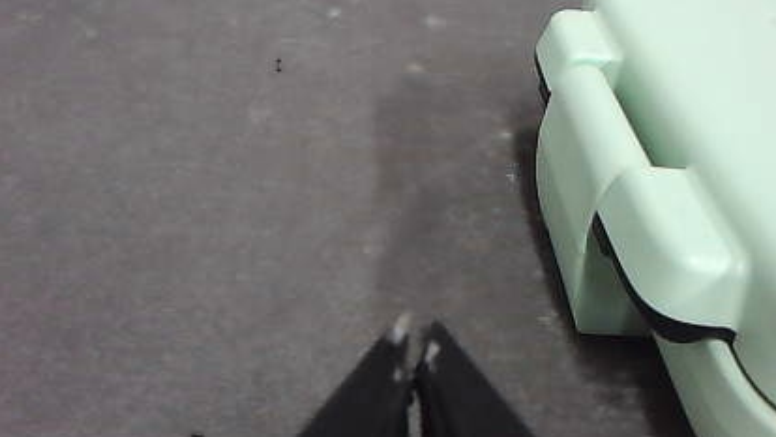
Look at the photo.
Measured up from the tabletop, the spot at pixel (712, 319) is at 6.4 centimeters.
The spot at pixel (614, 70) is 7.3 centimeters above the tabletop.
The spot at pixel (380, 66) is 0.0 centimeters above the tabletop.
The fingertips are 12.1 centimeters off the tabletop.
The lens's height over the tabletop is 21.0 centimeters.
